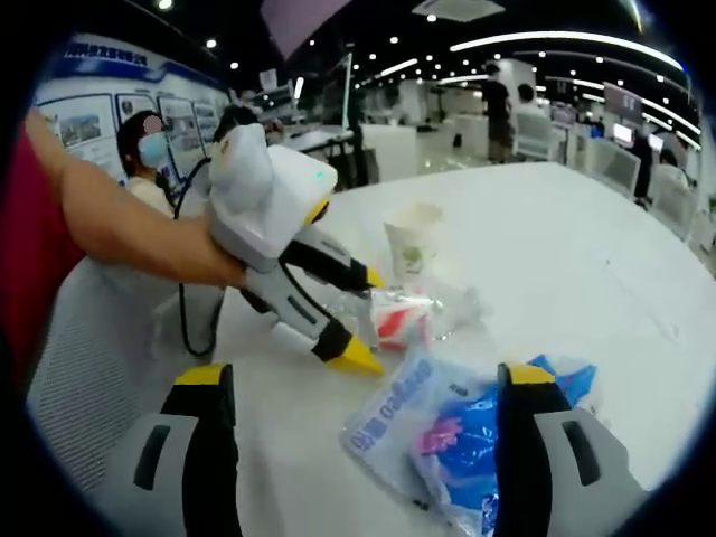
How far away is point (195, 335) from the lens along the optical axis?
0.845 ft

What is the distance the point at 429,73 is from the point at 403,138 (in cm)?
374.4

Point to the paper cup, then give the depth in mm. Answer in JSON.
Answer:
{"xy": [411, 250], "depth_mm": 259}

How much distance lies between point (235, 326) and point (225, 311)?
0.04 metres

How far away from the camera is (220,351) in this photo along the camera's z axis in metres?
0.23

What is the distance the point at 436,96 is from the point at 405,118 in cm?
88.0

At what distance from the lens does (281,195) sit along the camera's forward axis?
12.2 cm

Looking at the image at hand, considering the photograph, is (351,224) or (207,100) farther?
(207,100)

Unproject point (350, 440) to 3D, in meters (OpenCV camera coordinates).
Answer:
(-0.009, 0.129, 0.138)

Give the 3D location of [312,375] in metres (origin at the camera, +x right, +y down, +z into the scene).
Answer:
(-0.047, 0.105, 0.203)

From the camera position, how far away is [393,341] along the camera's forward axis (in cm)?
18.4

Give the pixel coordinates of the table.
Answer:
(582, 258)

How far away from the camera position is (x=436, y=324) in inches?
8.18

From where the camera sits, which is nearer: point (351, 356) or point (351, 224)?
point (351, 356)

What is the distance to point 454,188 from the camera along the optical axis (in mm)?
526

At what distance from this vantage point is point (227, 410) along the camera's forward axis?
69 millimetres

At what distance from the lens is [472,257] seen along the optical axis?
0.31 metres

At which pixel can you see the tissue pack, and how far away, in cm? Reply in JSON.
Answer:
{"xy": [481, 442], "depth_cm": 10.2}

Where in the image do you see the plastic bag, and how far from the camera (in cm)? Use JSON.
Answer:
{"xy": [397, 420], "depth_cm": 14.9}

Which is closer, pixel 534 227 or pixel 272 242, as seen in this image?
pixel 272 242

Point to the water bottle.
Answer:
[408, 316]

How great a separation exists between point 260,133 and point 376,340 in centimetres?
17.1
